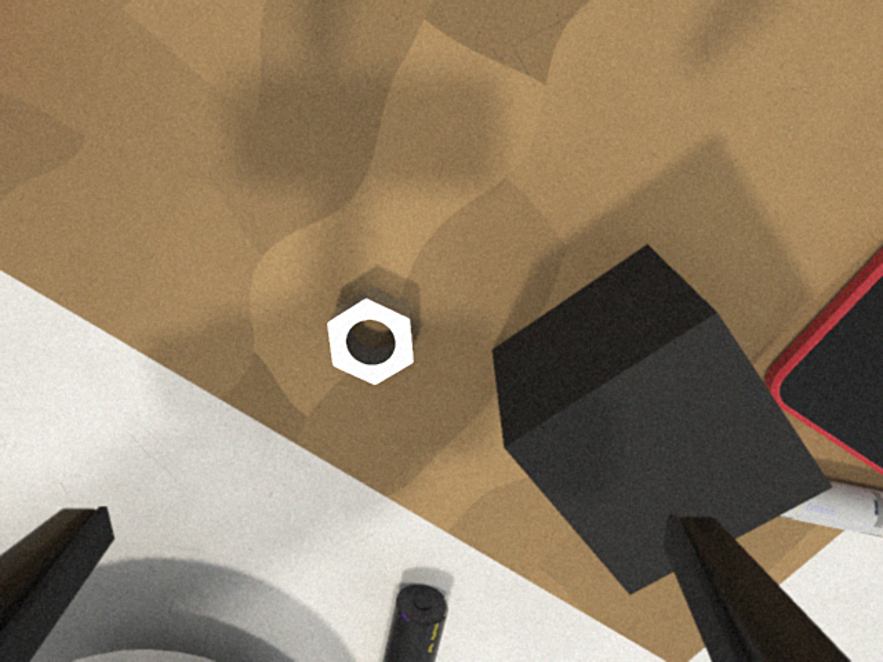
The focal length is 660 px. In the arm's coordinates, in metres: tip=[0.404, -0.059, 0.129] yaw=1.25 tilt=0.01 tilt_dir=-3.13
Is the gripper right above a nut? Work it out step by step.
Nut: at (362, 355)
Going straight down, the gripper lands at: (422, 285)
Error right in the image ~ -0.020 m
Error up in the image ~ -0.022 m
Image right, in the arm's axes = (cos(yaw), sin(yaw)) = (cos(1.25), sin(1.25)) = (0.315, 0.949)
Image up, in the arm's axes = (-sin(yaw), cos(yaw)) = (-0.949, 0.315)
Move = error right * image right + error up * image up = -0.020 * (0.315, 0.949) + (-0.022) * (-0.949, 0.315) = (0.015, -0.026) m
Goal = tip + move = (0.404, -0.059) + (0.015, -0.026) = (0.419, -0.085) m
Length of the move = sqrt(0.015**2 + (-0.026)**2) = 0.030 m
Lined up (within 0.02 m)? 0.030 >= 0.02, so no
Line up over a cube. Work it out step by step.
Cube: at (646, 418)
Going straight down, the gripper lands at: (422, 285)
Error right in the image ~ 0.058 m
Error up in the image ~ -0.014 m
Image right, in the arm's axes = (cos(yaw), sin(yaw)) = (cos(1.25), sin(1.25)) = (0.315, 0.949)
Image up, in the arm's axes = (-sin(yaw), cos(yaw)) = (-0.949, 0.315)
Move = error right * image right + error up * image up = 0.058 * (0.315, 0.949) + (-0.014) * (-0.949, 0.315) = (0.032, 0.051) m
Goal = tip + move = (0.404, -0.059) + (0.032, 0.051) = (0.436, -0.008) m
Length of the move = sqrt(0.032**2 + 0.051**2) = 0.060 m
Already lined up (within 0.02 m)? 0.060 >= 0.02, so no
